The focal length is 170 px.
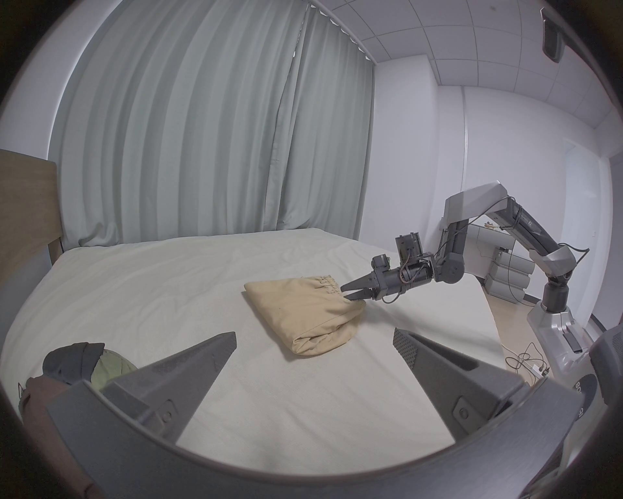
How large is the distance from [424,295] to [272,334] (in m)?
0.54

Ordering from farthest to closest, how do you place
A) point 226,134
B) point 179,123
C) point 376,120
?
point 376,120, point 226,134, point 179,123

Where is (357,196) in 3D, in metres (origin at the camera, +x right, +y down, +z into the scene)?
(0.582, -0.665, 2.013)

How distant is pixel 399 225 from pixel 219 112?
7.000 feet

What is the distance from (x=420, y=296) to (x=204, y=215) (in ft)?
4.04

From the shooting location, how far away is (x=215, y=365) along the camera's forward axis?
0.07 m

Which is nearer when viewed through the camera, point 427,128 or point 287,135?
point 287,135

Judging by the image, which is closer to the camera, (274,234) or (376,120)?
(274,234)

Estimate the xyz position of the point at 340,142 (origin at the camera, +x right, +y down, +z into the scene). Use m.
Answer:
(0.313, -1.124, 1.575)

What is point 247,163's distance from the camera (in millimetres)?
1070

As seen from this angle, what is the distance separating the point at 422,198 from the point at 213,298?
226.9 cm

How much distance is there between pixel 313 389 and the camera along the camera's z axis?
220 millimetres

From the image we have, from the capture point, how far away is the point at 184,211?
0.88m

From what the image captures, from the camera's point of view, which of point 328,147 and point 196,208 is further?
point 328,147

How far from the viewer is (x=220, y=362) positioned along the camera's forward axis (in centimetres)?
7.7

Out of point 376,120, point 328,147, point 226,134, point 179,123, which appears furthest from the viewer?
point 376,120

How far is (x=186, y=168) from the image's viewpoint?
803 millimetres

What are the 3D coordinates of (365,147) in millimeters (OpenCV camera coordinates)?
(675, -1271, 1855)

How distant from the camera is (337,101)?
4.489 ft

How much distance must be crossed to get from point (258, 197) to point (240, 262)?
0.74 metres

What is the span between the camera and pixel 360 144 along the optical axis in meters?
1.79

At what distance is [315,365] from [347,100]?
7.237 feet

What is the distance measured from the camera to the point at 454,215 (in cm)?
28.9
